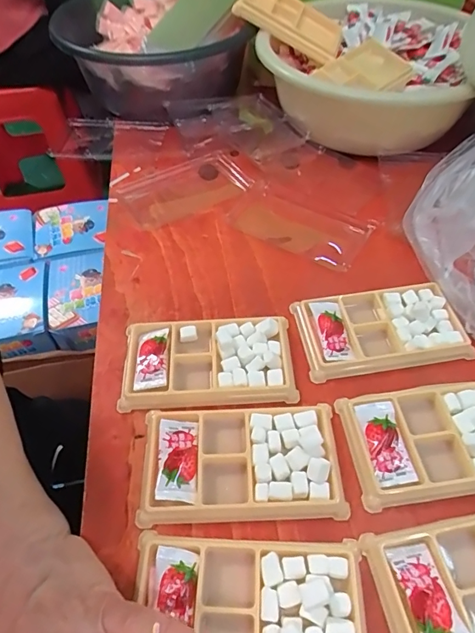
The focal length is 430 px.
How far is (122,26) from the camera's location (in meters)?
0.614

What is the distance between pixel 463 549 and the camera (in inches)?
10.71

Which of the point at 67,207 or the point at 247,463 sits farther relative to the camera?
the point at 67,207

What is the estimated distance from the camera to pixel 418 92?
0.532m

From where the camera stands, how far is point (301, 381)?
1.136ft

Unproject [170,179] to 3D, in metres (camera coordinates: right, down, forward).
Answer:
(-0.078, -0.159, 0.500)

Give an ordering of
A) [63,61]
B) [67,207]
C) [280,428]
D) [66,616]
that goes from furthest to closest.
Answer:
[63,61] > [67,207] > [280,428] > [66,616]

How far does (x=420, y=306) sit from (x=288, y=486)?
0.186 m

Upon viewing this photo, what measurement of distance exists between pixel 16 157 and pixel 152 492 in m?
1.552

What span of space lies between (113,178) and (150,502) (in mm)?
381

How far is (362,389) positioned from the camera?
1.105 feet

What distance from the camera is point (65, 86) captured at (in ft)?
4.160

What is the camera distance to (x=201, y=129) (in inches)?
21.33

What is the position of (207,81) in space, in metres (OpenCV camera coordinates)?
(-0.042, -0.327, 0.599)

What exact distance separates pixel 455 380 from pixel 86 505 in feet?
0.942

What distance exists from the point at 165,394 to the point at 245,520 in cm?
10.6

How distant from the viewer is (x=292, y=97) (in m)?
0.502

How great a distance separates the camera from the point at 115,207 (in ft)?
1.578

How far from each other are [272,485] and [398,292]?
204mm

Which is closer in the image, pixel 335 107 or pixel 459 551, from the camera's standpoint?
pixel 459 551

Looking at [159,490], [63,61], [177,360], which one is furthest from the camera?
[63,61]

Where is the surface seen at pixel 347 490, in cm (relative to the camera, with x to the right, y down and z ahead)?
(7.5, 11.9, 29.5)

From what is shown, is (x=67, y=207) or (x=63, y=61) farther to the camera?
(x=63, y=61)
